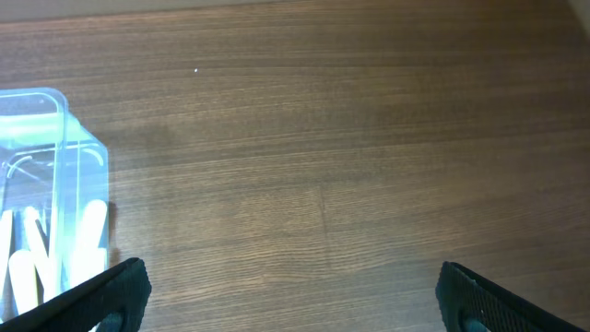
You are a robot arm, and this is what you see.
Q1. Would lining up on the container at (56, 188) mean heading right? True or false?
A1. False.

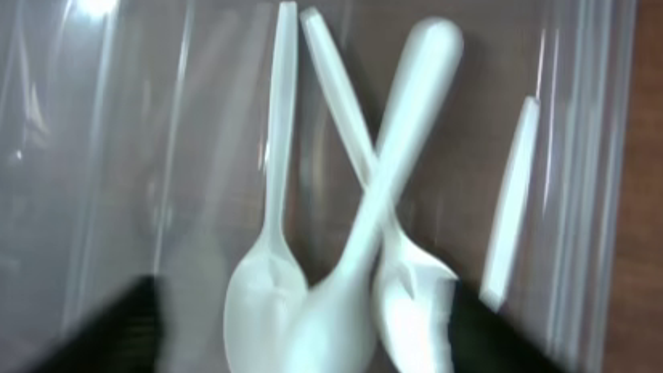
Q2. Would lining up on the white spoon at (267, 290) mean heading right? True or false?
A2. False.

